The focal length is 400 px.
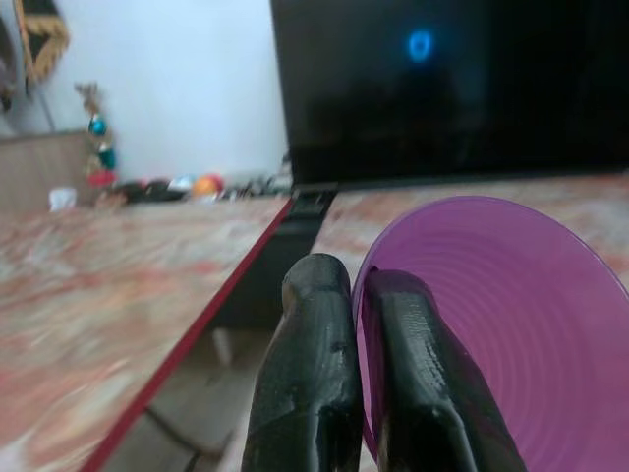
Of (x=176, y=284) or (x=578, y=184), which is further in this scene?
(x=578, y=184)

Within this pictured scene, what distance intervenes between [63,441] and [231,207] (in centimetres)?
62.8

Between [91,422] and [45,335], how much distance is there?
0.19 metres

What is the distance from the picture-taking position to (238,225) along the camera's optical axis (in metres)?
0.76

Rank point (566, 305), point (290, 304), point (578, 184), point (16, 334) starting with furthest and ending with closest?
1. point (578, 184)
2. point (16, 334)
3. point (566, 305)
4. point (290, 304)

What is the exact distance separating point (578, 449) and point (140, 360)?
0.38 m

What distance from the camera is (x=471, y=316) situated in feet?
0.45

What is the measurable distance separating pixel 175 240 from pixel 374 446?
0.69 meters

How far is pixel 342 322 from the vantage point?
0.228 feet

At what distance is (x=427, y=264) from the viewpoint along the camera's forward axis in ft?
0.42

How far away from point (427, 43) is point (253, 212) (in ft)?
2.37

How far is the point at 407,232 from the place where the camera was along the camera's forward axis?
0.386 ft

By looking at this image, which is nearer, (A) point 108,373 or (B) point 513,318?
(B) point 513,318

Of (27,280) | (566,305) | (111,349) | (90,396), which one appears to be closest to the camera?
(566,305)

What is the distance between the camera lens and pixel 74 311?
498mm

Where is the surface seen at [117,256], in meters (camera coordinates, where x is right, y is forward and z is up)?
(-0.340, 0.670, -0.031)

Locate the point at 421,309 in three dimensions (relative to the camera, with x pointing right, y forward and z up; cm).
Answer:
(1.9, 7.3, -1.3)

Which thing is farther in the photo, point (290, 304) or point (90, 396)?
point (90, 396)

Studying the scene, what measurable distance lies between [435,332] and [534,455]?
80 mm

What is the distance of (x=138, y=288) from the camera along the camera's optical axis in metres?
0.54

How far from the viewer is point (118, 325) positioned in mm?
453

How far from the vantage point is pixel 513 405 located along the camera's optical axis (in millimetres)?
125

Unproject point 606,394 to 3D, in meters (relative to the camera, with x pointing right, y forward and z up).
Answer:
(0.084, 0.113, -0.045)
